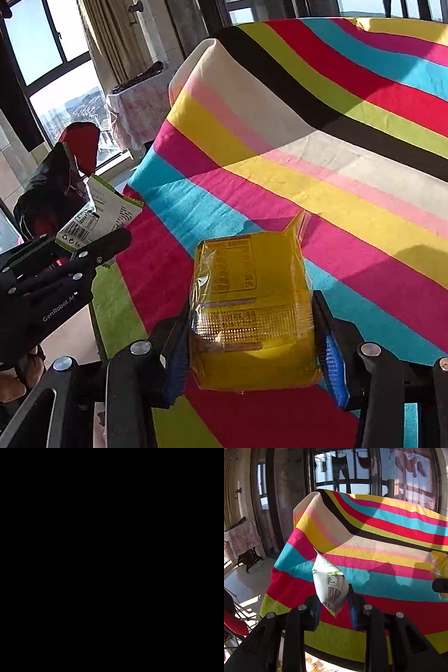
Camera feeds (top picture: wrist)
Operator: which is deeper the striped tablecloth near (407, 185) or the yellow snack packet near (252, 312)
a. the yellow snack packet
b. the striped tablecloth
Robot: b
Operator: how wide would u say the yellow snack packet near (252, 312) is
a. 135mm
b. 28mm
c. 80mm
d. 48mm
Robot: d
